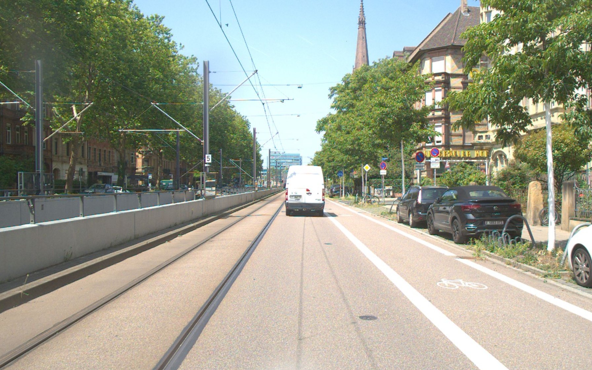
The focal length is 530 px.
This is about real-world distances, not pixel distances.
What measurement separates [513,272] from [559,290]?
1863 millimetres

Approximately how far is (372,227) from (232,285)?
1254 centimetres

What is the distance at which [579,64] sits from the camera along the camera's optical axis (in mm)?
10861

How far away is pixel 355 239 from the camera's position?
1562cm

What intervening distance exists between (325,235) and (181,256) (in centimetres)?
617

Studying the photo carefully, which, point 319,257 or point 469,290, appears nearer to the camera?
point 469,290

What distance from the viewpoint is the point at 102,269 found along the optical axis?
9826 millimetres

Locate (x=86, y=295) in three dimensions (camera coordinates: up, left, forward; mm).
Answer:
(-1491, 2949, 7603)

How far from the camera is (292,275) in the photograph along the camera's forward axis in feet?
30.7

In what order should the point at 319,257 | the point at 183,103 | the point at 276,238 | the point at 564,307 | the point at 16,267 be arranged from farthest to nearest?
the point at 183,103 → the point at 276,238 → the point at 319,257 → the point at 16,267 → the point at 564,307

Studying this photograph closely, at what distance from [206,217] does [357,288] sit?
645 inches

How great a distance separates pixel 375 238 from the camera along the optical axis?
16.2 meters

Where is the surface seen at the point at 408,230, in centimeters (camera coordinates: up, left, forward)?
(-157, -408, 1938)

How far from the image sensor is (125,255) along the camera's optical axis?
1118 cm

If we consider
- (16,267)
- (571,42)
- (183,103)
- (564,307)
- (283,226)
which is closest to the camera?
(564,307)

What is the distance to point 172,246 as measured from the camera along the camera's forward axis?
13795mm

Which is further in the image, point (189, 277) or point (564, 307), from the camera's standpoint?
point (189, 277)

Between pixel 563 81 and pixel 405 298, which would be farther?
pixel 563 81

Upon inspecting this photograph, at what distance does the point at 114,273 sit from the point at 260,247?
14.5ft

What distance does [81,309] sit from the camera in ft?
22.4

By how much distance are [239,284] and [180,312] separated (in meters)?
1.97

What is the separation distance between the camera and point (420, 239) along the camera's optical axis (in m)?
16.1

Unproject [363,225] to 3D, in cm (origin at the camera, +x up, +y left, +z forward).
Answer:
(-154, -267, 2111)
